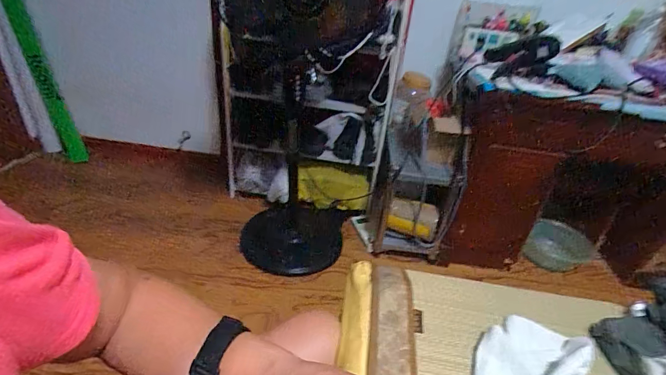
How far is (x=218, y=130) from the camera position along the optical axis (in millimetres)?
1479

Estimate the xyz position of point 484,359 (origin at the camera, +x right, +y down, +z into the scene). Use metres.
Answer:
(0.201, 0.228, 0.479)

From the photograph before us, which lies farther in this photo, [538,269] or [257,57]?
[538,269]

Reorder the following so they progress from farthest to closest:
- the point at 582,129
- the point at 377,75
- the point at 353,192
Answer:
the point at 353,192 > the point at 377,75 > the point at 582,129

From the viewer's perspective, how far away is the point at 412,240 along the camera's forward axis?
4.429 ft

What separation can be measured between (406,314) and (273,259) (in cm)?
104.7

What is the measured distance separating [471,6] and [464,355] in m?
1.28

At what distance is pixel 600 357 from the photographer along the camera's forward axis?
1.689 ft

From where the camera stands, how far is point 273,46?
1.08 m

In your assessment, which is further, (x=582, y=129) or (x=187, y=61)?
(x=187, y=61)

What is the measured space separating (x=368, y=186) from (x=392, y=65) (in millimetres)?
475

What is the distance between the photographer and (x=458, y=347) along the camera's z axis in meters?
0.50

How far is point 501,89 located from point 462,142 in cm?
19.8

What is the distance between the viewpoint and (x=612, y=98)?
1021mm

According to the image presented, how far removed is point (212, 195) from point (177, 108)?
0.38 meters

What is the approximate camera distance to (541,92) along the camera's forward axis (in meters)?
1.04

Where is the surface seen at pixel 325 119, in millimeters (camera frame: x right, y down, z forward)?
(-29, -265, 1402)

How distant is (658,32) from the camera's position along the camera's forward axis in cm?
127.7

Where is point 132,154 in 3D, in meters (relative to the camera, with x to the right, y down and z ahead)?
(-0.866, -0.143, 1.555)

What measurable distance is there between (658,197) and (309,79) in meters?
1.23

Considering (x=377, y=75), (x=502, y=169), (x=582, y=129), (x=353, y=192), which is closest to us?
(x=582, y=129)

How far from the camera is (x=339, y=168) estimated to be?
147.3 cm
